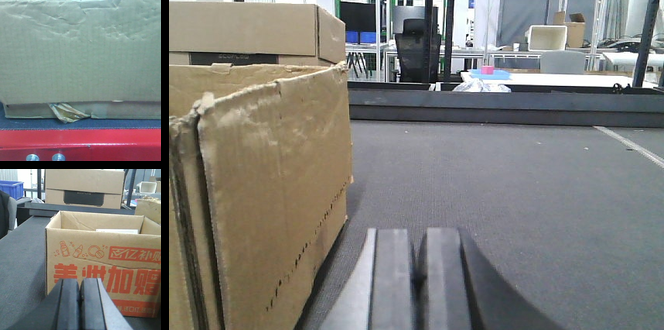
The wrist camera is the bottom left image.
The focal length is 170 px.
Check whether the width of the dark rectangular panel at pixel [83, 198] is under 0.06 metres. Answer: no
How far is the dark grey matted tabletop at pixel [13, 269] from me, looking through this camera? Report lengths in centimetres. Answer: I'd estimate 43.0 centimetres.
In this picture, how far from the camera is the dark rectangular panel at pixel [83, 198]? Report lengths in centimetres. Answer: Somewhere near 96.7 centimetres.
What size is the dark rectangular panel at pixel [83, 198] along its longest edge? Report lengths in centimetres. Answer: It's about 23.0 centimetres long.
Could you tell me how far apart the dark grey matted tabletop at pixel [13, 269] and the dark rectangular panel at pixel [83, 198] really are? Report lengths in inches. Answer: Roughly 26.0 inches in a straight line.
